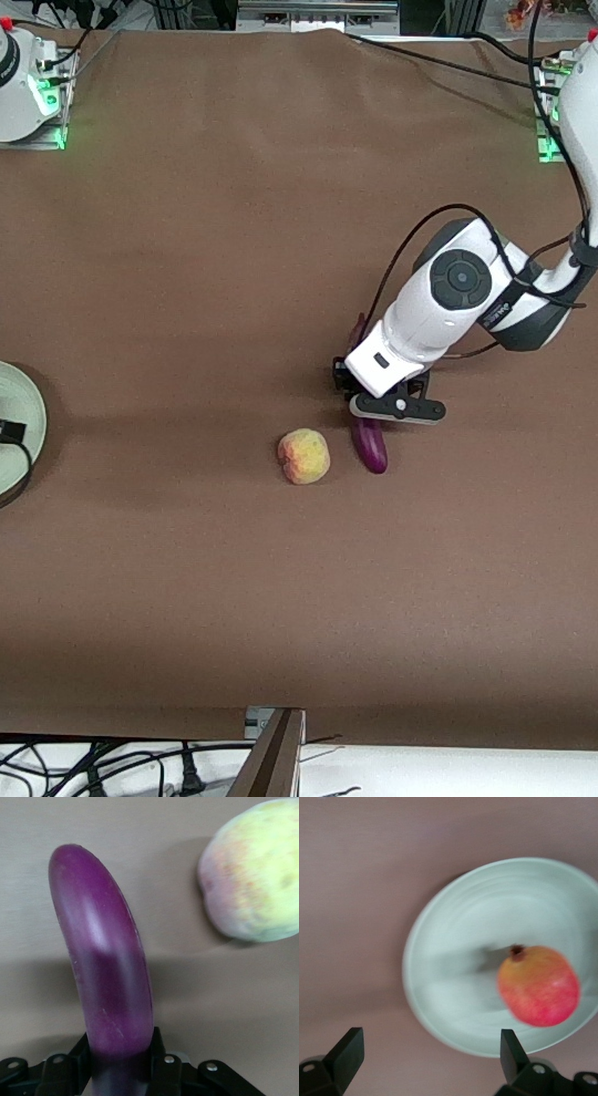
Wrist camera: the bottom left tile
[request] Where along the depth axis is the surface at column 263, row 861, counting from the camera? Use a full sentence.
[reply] As far as I can tell, the surface at column 263, row 861 is 0.123 m from the camera.
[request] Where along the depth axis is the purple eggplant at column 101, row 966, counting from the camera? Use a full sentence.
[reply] As far as I can tell, the purple eggplant at column 101, row 966 is 0.108 m from the camera.
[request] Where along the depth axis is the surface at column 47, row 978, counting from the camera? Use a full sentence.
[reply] As far as I can tell, the surface at column 47, row 978 is 0.151 m from the camera.
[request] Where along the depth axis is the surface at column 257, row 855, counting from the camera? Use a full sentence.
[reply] As far as I can tell, the surface at column 257, row 855 is 0.124 m from the camera.
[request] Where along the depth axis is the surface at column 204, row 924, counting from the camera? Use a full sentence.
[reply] As far as I can tell, the surface at column 204, row 924 is 0.176 m from the camera.
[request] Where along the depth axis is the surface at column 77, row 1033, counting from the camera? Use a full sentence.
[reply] As far as I can tell, the surface at column 77, row 1033 is 0.158 m from the camera.
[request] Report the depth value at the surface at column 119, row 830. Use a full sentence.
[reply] The distance from the camera to the surface at column 119, row 830 is 0.158 m.
